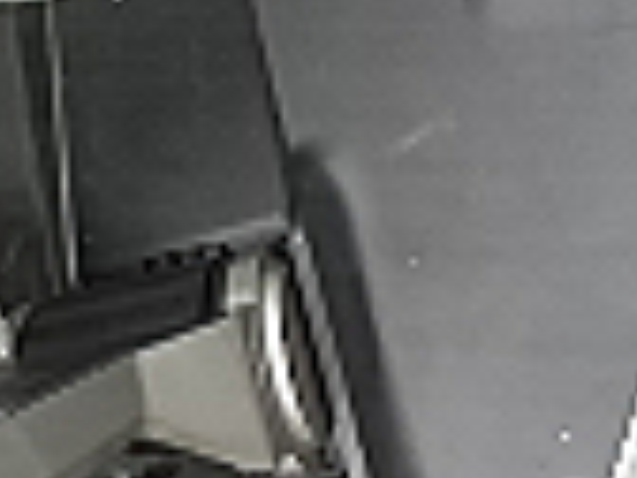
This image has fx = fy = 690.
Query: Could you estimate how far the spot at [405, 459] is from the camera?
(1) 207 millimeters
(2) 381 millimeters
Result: 2
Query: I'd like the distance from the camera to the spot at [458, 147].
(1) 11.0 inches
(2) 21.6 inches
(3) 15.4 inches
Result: 3
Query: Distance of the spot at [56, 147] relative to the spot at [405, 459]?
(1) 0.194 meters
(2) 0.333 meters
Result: 2
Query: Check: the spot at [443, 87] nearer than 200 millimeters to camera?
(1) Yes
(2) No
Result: 2
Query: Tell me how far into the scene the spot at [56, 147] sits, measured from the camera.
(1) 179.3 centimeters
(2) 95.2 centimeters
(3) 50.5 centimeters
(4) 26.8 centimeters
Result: 3
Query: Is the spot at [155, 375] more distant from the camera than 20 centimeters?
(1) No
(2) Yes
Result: 2
